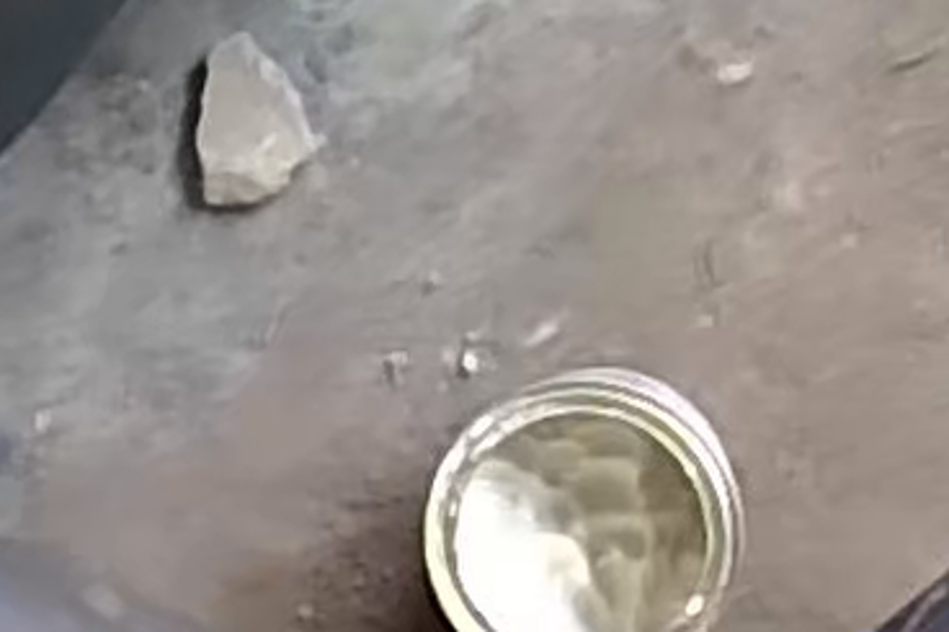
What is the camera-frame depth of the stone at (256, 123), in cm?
75.7
